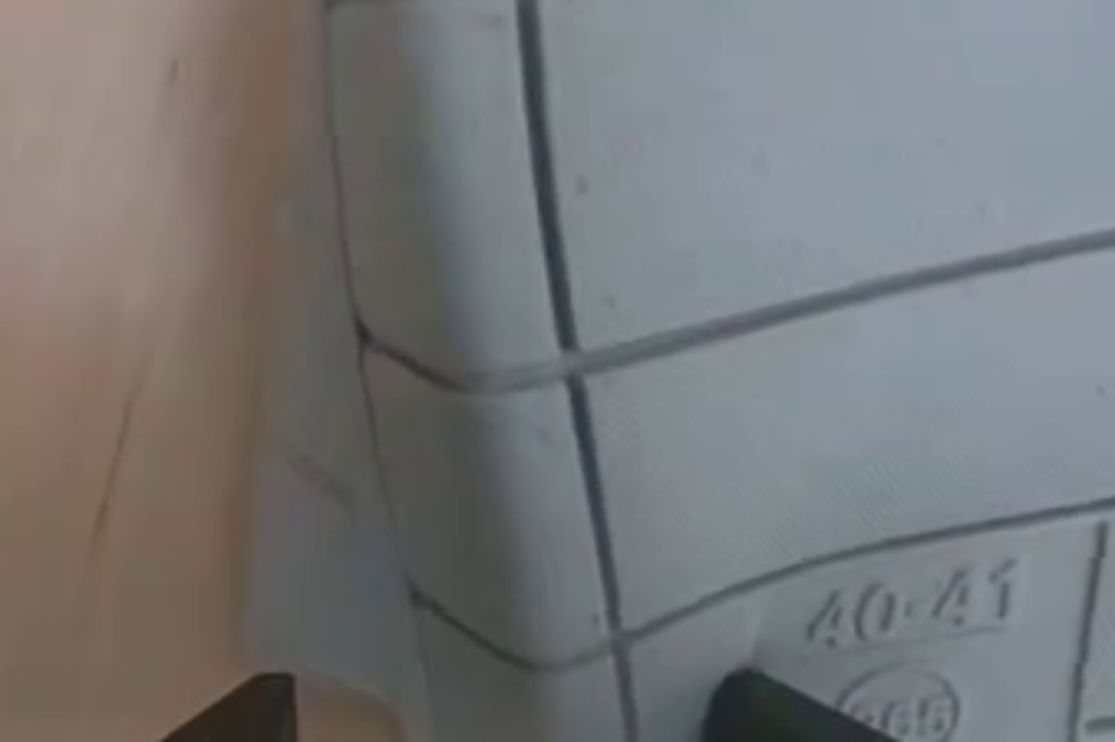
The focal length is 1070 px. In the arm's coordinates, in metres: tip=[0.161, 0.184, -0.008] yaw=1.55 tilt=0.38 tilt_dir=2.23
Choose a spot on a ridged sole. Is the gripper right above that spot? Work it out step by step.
Ridged sole: at (928, 318)
Spot straight below the gripper: (527, 706)
Gap right in the image ≈ 0.028 m
Gap up in the image ≈ 0.039 m
Image right, in the arm's axes = (cos(yaw), sin(yaw)) = (cos(1.55), sin(1.55)) = (0.021, 1.000)
Image up, in the arm's axes = (-sin(yaw), cos(yaw)) = (-1.000, 0.021)
Move = gap right × image right + gap up × image up = 0.028 × (0.021, 1.000) + 0.039 × (-1.000, 0.021) = (-0.038, 0.029) m
Target = tip + move = (0.161, 0.184) + (-0.038, 0.029) = (0.123, 0.213) m
Length of the move = √((-0.038)² + 0.029²) = 0.048 m
Lined up (within 0.02 m)? 0.048 ≥ 0.02, so no
